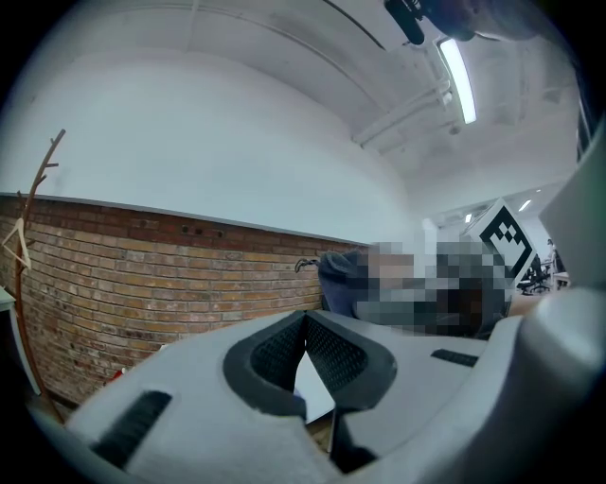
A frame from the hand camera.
In this image, is the point at (374, 116) over 0.7 m away from the camera? -> Yes
Depth to the point at (263, 239), please. Answer in a sentence. -> The estimated depth of the point at (263, 239) from the camera is 0.905 m.
dist the point at (291, 251) to the point at (275, 292)? Answer in a sentence. -> Between the point at (291, 251) and the point at (275, 292), the distance is 0.300 m.
how far is it the point at (295, 243) to the point at (374, 116)
Answer in a sentence. -> From the point at (295, 243) to the point at (374, 116) it is 2.049 m.
quick q: the point at (398, 129) farther from cam than the point at (291, 251)? -> Yes
Tell me the distance from the viewpoint to the point at (275, 292). Answer in a sentence. -> From the viewpoint of this photo, the point at (275, 292) is 0.891 m away.
